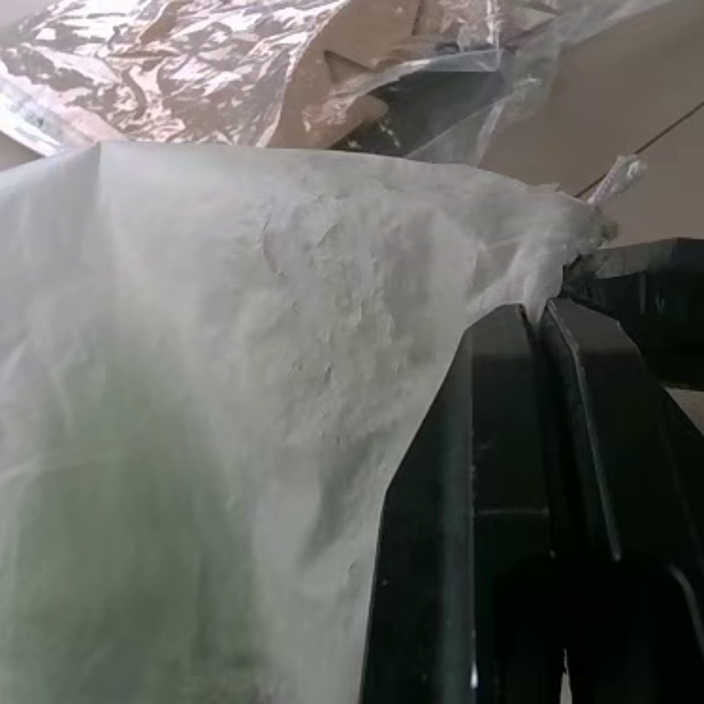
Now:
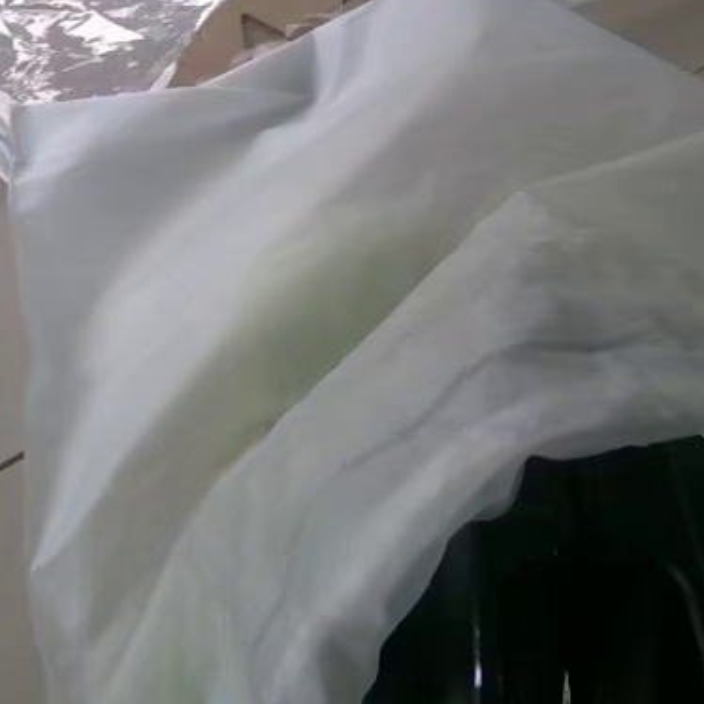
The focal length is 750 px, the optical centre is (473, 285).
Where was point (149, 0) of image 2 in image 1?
[240, 41]
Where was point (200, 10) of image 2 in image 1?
[290, 49]
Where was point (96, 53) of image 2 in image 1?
[203, 95]
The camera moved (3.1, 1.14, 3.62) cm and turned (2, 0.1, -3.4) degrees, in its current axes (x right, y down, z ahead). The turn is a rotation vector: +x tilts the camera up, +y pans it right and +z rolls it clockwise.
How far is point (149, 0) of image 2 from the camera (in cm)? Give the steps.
Match in image 1: (240, 41)
Lens distortion: small
With the camera's turn undone = (240, 41) rotated by (-2, -0.1, 3.4) degrees = (255, 56)
Disparity in x = 255 - 149 = 106 px
Pixels from centre = 255 - 473 = -218 px
Depth = (focal length × move right - pixels from centre × move ahead) / disparity = (750 × 3.1 - (-218) × 3.62) / 106 = (2325 - (-789.16)) / 106 = 3114.16 / 106 = 29.4 cm
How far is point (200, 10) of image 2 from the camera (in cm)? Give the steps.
Match in image 1: (290, 49)
Lens distortion: small
With the camera's turn undone = (290, 49) rotated by (-2, -0.1, 3.4) degrees = (304, 67)
Disparity in x = 304 - 200 = 104 px
Pixels from centre = 304 - 473 = -169 px
Depth = (focal length × move right - pixels from centre × move ahead) / disparity = (750 × 3.1 - (-169) × 3.62) / 104 = (2325 - (-611.78)) / 104 = 2936.78 / 104 = 28.2 cm
